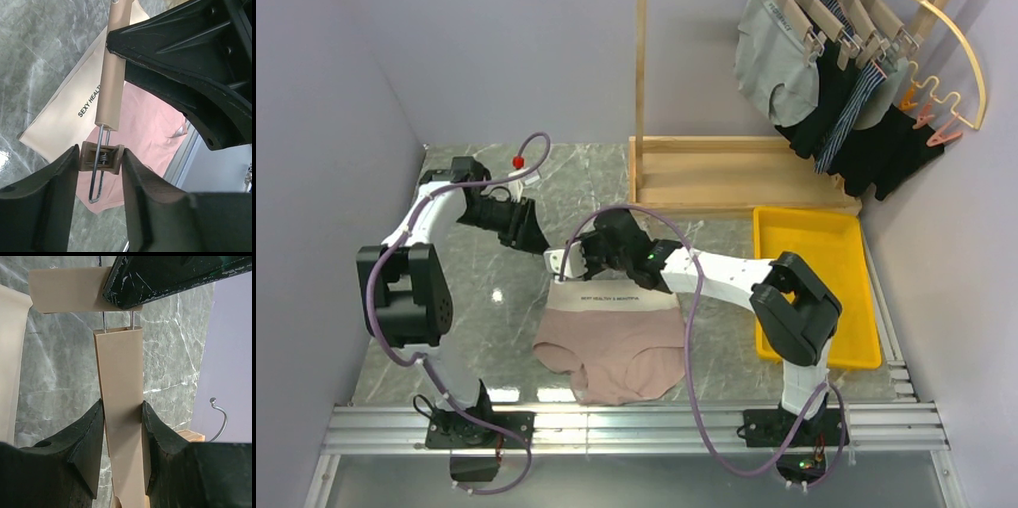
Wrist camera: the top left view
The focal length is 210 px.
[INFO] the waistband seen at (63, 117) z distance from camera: 270 mm
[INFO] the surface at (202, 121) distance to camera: 168 mm
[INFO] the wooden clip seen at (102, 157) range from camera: 141 mm
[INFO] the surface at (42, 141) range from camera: 250 mm
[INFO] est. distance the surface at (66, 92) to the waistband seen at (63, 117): 34 mm
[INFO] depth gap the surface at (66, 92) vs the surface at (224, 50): 124 mm
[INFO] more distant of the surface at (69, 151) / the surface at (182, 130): the surface at (182, 130)
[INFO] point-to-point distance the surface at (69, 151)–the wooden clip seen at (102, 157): 23 mm
